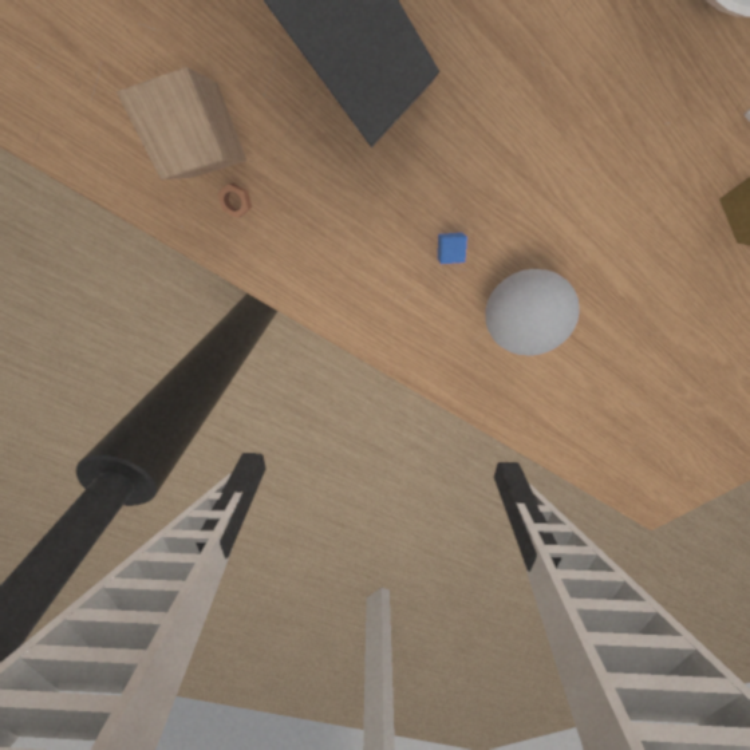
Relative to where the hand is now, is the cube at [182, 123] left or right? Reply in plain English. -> For the cube at [182, 123], it's left.
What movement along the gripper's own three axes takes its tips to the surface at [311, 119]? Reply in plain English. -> 0.051 metres left, 0.116 metres up and 0.199 metres forward, gripper frame.
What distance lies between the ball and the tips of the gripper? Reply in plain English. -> 0.180 metres.
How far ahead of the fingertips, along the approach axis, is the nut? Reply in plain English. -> 0.194 metres ahead.
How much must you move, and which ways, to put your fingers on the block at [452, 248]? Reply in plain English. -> Shift 0.050 metres right, 0.036 metres up and 0.187 metres forward.
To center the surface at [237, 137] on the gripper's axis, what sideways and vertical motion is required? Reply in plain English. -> Move 0.102 metres left and 0.106 metres up.
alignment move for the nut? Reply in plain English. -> Shift it 0.117 metres left and 0.066 metres up.
